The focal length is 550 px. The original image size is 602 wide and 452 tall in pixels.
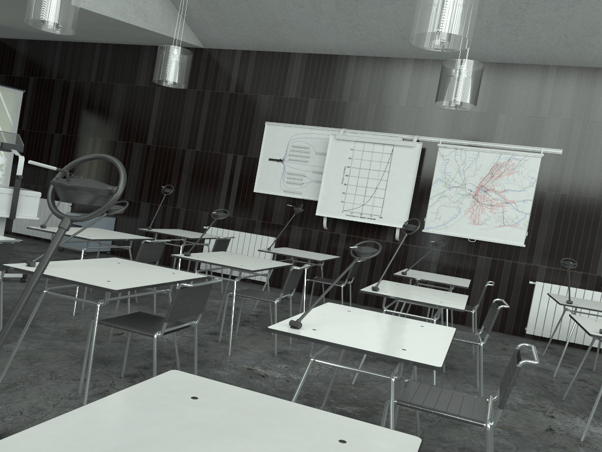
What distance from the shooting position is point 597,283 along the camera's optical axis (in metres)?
6.32

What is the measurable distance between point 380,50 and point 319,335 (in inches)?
223

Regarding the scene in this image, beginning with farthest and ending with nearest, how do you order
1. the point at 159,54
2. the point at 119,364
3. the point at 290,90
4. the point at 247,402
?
the point at 290,90 > the point at 159,54 > the point at 119,364 > the point at 247,402

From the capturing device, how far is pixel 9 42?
9277mm

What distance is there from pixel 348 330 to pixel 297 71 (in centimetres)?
581

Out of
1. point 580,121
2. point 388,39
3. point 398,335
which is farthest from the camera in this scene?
point 388,39

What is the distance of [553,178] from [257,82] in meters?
4.10

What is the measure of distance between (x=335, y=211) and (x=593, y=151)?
10.2 feet

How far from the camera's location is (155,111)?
8.28 metres

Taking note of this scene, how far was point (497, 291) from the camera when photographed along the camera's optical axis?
6672mm

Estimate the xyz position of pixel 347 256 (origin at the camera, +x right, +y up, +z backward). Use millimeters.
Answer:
(610, -401, -7268)

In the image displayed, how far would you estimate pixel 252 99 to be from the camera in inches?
307

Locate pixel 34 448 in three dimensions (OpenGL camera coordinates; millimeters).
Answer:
(-486, -406, -1003)

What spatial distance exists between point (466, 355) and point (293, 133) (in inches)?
149

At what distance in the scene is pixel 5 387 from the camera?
2883 millimetres

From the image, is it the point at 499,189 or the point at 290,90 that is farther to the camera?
the point at 290,90

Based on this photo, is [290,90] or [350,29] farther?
[290,90]

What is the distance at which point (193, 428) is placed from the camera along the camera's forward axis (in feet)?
3.90

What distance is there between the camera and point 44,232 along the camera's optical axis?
8.77 m

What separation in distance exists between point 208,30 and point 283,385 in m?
5.64

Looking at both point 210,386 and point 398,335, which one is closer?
point 210,386

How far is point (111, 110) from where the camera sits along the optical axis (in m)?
8.55

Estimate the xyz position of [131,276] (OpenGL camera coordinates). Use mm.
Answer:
(-917, -271, -2969)
